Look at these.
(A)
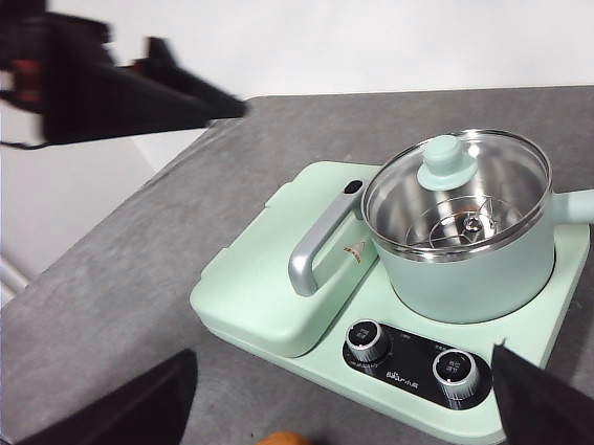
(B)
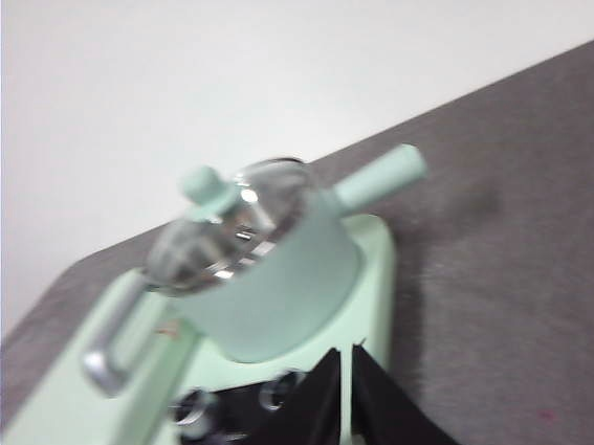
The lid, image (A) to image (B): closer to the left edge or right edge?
Left edge.

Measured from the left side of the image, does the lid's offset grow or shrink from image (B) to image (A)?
Grow.

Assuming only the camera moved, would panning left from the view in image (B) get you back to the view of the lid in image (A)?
Yes.

